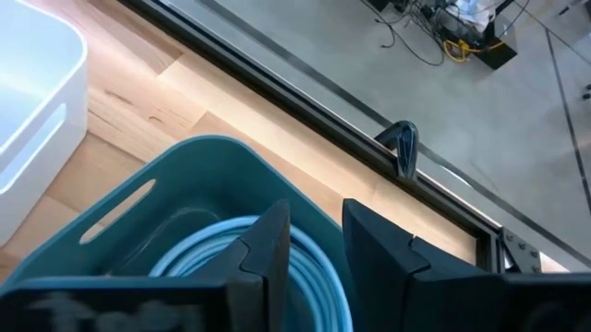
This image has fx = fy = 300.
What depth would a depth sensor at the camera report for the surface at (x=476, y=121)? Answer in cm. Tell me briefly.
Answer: I'd say 226 cm.
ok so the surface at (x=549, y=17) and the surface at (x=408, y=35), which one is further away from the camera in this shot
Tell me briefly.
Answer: The surface at (x=549, y=17) is the more distant one.
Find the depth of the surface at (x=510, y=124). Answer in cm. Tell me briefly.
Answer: About 246 cm from the camera.
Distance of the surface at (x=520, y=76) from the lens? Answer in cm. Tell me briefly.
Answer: Estimated at 293 cm.
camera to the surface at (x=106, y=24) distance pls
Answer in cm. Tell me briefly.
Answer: 28 cm or so.
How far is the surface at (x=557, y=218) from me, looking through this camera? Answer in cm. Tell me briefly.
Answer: 217 cm or so.
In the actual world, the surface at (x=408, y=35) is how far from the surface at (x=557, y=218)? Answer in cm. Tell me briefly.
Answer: 176 cm or so.
